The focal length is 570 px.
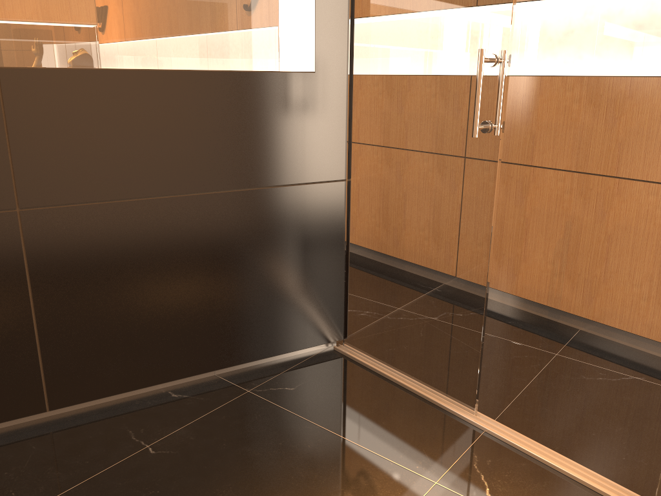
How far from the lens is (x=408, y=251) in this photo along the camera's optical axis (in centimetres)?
263

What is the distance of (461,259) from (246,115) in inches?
44.4

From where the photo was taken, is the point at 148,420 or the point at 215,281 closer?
the point at 148,420

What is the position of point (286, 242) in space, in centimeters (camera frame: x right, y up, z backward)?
(-21, 3, -280)

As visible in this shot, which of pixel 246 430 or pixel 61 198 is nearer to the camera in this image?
pixel 61 198

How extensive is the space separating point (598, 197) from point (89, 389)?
2753 millimetres

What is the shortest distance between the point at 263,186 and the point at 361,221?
52cm

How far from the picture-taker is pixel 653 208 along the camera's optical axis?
293 cm

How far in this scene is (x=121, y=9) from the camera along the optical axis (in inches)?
86.2

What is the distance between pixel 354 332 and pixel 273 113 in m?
1.21

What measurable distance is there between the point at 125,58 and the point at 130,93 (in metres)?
0.13

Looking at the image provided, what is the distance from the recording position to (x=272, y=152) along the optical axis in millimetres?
2643

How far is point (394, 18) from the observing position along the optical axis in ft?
8.05

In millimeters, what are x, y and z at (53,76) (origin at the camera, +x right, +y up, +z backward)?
(-1030, 638, -2131)

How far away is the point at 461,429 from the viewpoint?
95.9 inches

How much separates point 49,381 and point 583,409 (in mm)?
2340

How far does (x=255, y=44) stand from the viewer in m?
2.48

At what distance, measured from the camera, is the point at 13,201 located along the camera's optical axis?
7.12 feet

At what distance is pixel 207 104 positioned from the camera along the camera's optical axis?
8.01 ft

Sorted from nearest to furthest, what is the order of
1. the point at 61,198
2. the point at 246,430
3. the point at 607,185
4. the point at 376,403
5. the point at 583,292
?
the point at 61,198 → the point at 246,430 → the point at 376,403 → the point at 607,185 → the point at 583,292

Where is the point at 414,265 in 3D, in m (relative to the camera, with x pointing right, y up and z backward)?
(0.39, -0.08, -2.62)

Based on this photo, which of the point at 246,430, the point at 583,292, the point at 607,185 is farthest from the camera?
the point at 583,292
